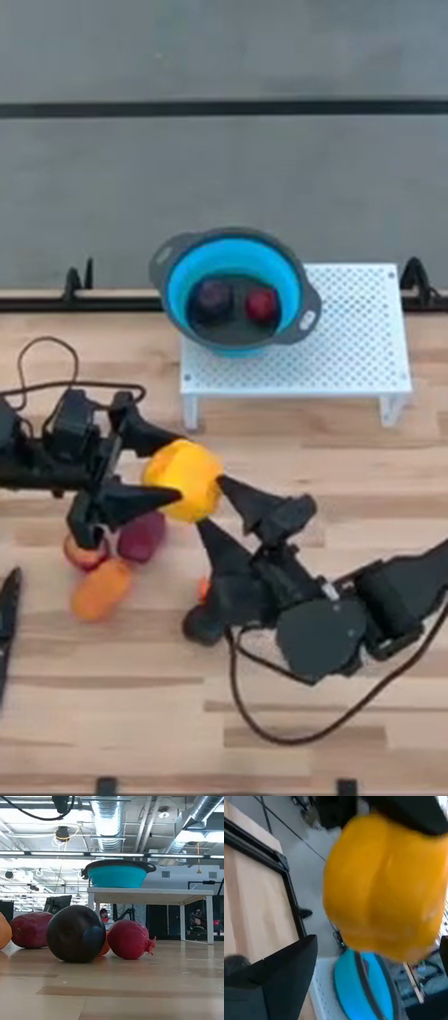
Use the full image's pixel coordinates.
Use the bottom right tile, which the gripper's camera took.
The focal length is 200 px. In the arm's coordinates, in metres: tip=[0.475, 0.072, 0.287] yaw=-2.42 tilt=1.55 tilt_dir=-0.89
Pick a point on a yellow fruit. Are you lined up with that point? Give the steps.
Yellow fruit: at (388, 889)
Spot straight below the gripper: (380, 944)
Offset right in the image: about -0.026 m (measured in the arm's xy plane; from this camera angle, the point appears right of the landing spot)
Offset up in the image: about -0.001 m
Image right, in the arm's axes = (cos(yaw), sin(yaw)) = (cos(-2.42), sin(-2.42)) = (-0.751, -0.661)
Image up, in the arm's axes = (-sin(yaw), cos(yaw)) = (0.661, -0.751)
Move = offset right * image right + offset up * image up = -0.026 * (-0.751, -0.661) + (-0.001) * (0.661, -0.751) = (0.019, 0.018) m
Goal = tip + move = (0.475, 0.072) + (0.019, 0.018) = (0.494, 0.090) m
Length of the move = sqrt(0.019^2 + 0.018^2) = 0.026 m
Lined up (within 0.02 m)? 0.026 >= 0.02, so no
